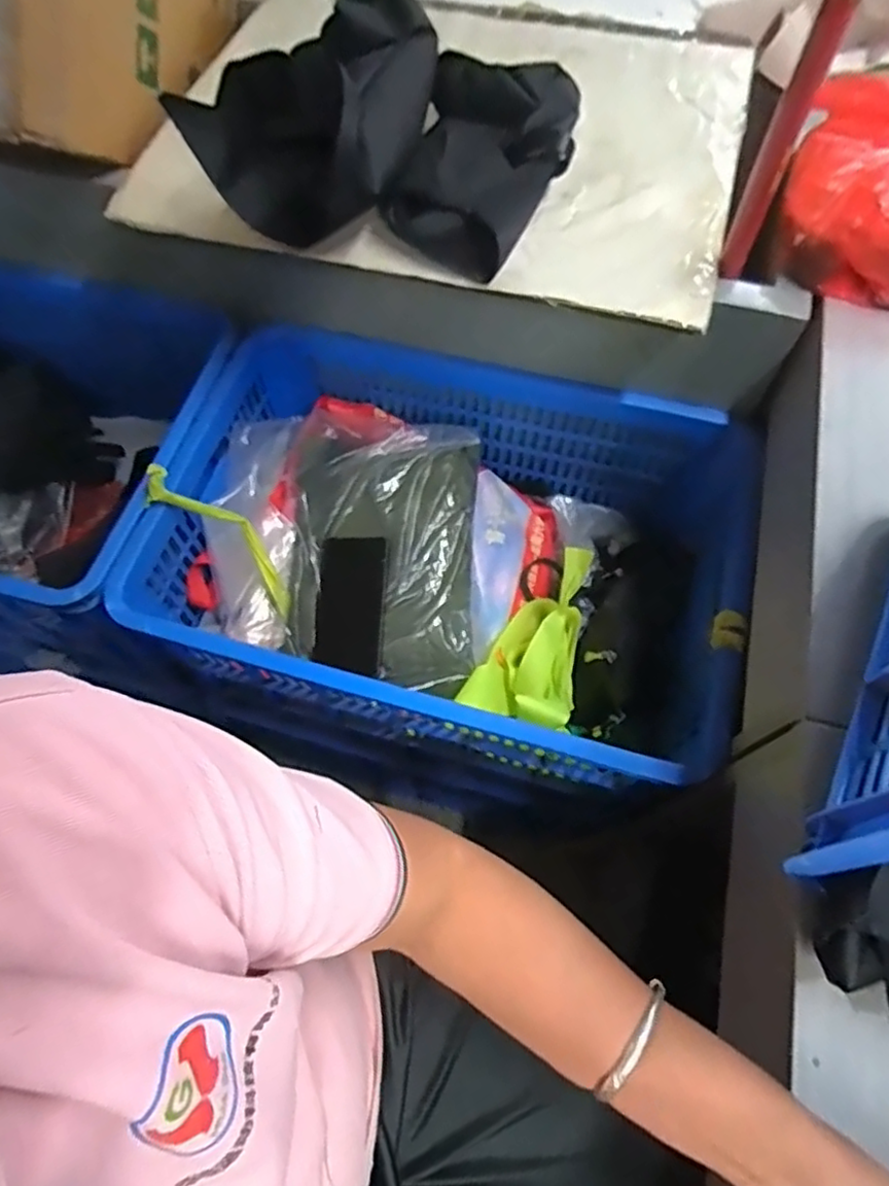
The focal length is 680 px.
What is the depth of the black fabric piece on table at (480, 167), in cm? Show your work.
Endpoints: (549, 62), (461, 277)
Actual size ≈ 22.8 cm
Apparent size = sqrt((549 - 461)^2 + (277 - 62)^2) = 232 px
Distance = focal length * actual size / apparent size = 680 * 22.8 / 232 = 66.8 cm
